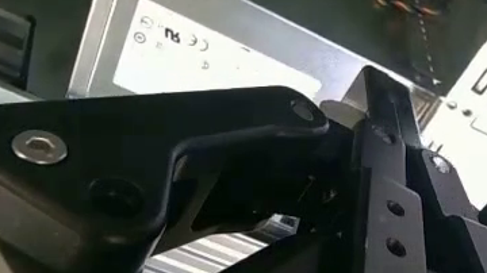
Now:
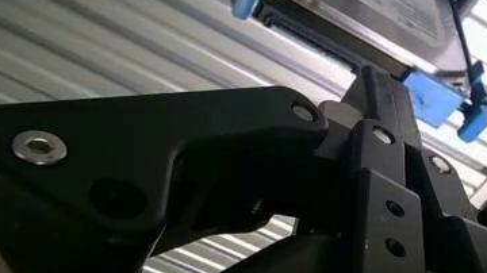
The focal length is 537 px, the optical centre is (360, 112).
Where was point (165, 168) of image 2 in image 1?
on the gripper
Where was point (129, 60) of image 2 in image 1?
hidden
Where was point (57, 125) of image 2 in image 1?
on the gripper
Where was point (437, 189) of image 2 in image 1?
on the gripper
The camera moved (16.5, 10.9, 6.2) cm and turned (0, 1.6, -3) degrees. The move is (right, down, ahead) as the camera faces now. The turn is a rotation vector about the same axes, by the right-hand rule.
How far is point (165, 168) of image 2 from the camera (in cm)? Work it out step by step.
Match in image 1: it moves with the camera, so can't triangulate
Depth by eye ≈ 7.8 cm
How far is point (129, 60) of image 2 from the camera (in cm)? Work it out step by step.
Match in image 1: hidden, so can't triangulate
Depth by eye ≈ 39.0 cm
